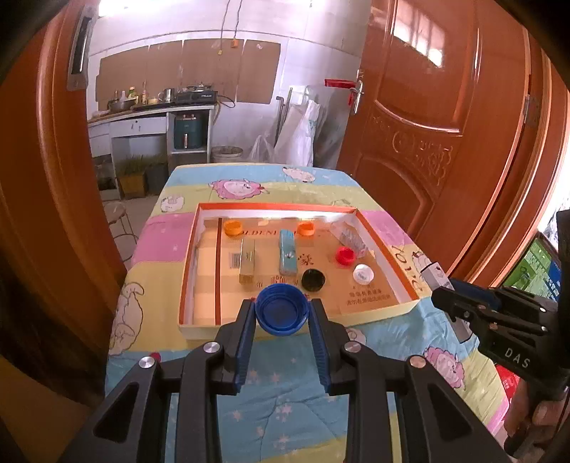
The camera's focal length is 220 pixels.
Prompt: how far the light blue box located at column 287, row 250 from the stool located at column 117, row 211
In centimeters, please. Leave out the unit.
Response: 115.1

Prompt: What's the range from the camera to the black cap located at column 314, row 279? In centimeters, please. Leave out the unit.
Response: 28.0

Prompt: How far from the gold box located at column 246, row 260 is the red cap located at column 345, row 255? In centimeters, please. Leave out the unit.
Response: 15.8

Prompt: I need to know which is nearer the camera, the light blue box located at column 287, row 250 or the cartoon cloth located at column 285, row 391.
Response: cartoon cloth

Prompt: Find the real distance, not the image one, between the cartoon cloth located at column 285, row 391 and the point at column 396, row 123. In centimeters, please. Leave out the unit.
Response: 92.2

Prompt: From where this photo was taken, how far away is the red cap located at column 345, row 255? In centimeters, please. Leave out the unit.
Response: 33.9

